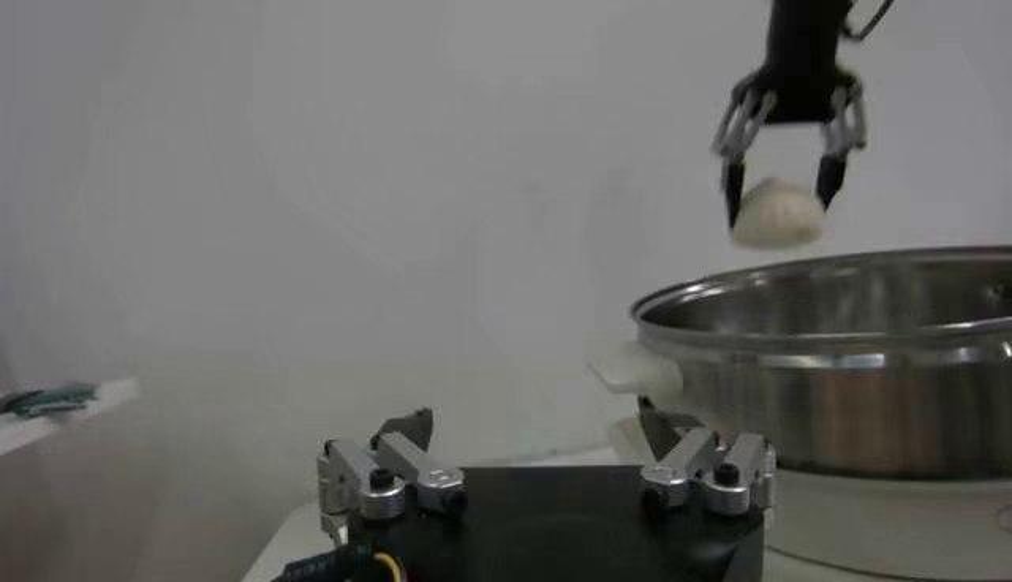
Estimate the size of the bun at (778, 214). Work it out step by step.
Real size ≈ 6.0 cm
Edges: (778, 177), (778, 249)
Size in the image = 249 - 177 = 72 px
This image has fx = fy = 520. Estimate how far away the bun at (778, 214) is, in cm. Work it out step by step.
Depth = focal length * real size / size in the image = 520 * 6.0 / 72 = 43.3 cm
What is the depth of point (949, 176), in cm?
67.4
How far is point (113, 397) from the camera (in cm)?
49.8
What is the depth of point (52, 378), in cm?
64.6
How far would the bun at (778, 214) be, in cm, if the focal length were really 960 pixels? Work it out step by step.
Depth = focal length * real size / size in the image = 960 * 6.0 / 72 = 80.0 cm
